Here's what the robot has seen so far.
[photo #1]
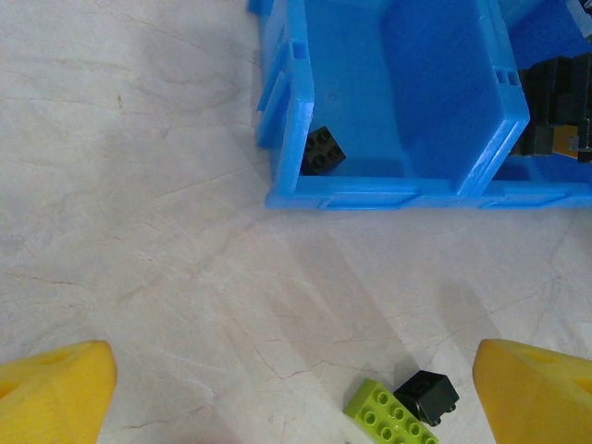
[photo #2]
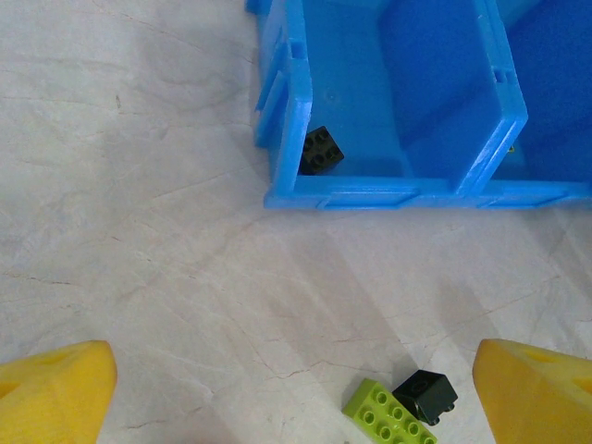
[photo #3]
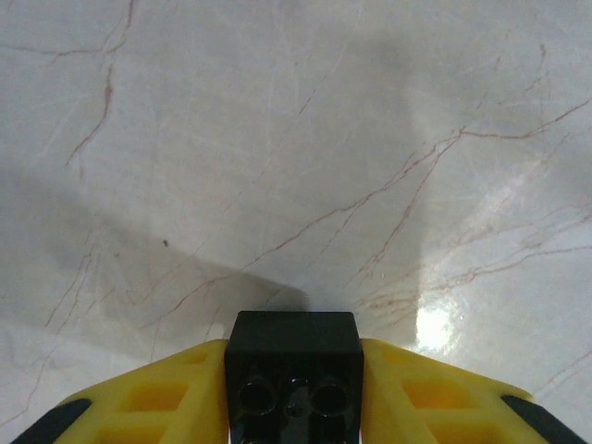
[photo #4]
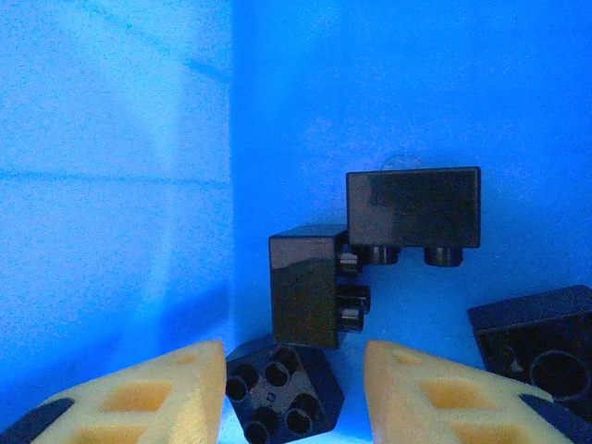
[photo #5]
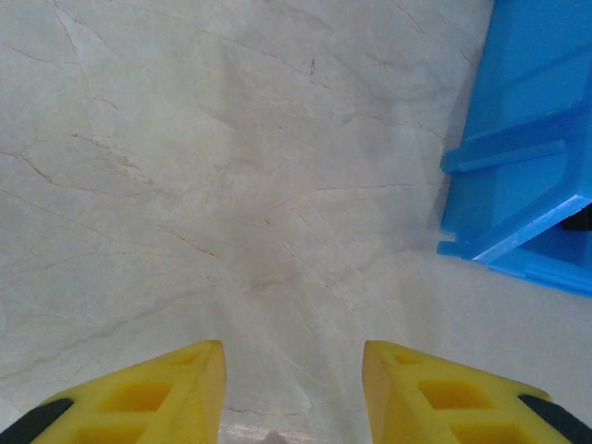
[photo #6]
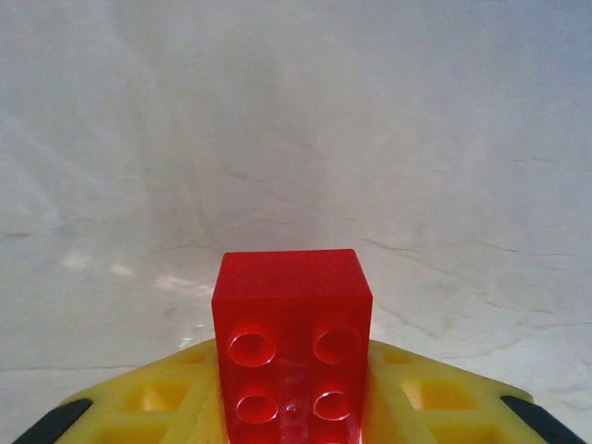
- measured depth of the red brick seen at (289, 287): 0.072m
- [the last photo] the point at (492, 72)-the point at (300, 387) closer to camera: The point at (300, 387)
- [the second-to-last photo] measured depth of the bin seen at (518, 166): 0.190m
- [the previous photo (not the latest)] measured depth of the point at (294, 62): 0.239m
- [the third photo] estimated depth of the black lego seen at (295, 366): 0.080m
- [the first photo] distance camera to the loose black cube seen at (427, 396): 0.255m
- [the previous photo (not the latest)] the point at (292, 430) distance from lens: 0.241m
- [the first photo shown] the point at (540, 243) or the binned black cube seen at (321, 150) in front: The binned black cube seen at (321, 150)
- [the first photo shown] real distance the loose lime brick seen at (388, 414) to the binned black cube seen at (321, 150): 0.203m
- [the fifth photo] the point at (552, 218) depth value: 0.165m
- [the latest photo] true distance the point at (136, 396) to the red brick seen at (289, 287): 0.035m
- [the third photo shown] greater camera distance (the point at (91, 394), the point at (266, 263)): The point at (266, 263)
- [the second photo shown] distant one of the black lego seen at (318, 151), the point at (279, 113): The black lego seen at (318, 151)
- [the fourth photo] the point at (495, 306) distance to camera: 0.107m
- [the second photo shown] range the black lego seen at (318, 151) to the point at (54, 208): 0.196m
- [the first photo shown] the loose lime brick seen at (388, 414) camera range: 0.255m
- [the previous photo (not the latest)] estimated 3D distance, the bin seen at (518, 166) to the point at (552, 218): 0.038m
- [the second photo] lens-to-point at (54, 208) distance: 0.246m
